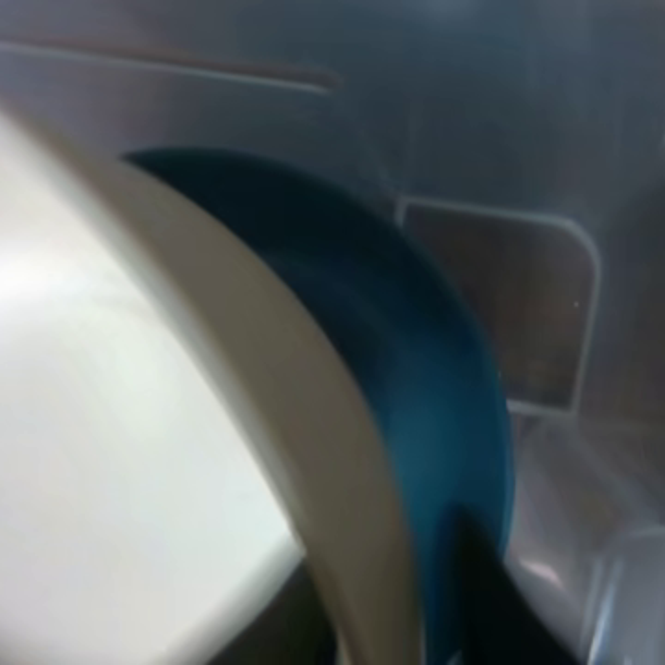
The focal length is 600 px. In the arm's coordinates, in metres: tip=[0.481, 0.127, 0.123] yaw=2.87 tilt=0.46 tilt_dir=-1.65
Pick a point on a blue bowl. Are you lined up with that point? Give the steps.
Blue bowl: pixel (422, 351)
Spot straight below the gripper: (430, 430)
Offset right in the image ≈ 0.001 m
Offset up in the image ≈ 0.030 m
Image right, in the arm's axes = (cos(yaw), sin(yaw)) = (cos(2.87), sin(2.87)) = (-0.963, 0.268)
Image up, in the arm's axes = (-sin(yaw), cos(yaw)) = (-0.268, -0.963)
Move = offset right * image right + offset up * image up = 0.001 * (-0.963, 0.268) + 0.030 * (-0.268, -0.963) = (-0.009, -0.029) m
Target = tip + move = (0.481, 0.127) + (-0.009, -0.029) = (0.472, 0.098) m
Length of the move = sqrt((-0.009)^2 + (-0.029)^2) = 0.030 m
Lined up (within 0.02 m)? 0.030 >= 0.02, so no
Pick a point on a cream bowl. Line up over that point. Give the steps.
Cream bowl: pixel (36, 390)
Spot straight below the gripper: (430, 430)
Offset right in the image ≈ -0.084 m
Offset up in the image ≈ 0.021 m
Image right, in the arm's axes = (cos(yaw), sin(yaw)) = (cos(2.87), sin(2.87)) = (-0.963, 0.268)
Image up, in the arm's axes = (-sin(yaw), cos(yaw)) = (-0.268, -0.963)
Move = offset right * image right + offset up * image up = -0.084 * (-0.963, 0.268) + 0.021 * (-0.268, -0.963) = (0.075, -0.043) m
Target = tip + move = (0.481, 0.127) + (0.075, -0.043) = (0.556, 0.084) m
Length of the move = sqrt(0.075^2 + (-0.043)^2) = 0.086 m
Lined up already (within 0.02 m)? 0.086 >= 0.02, so no
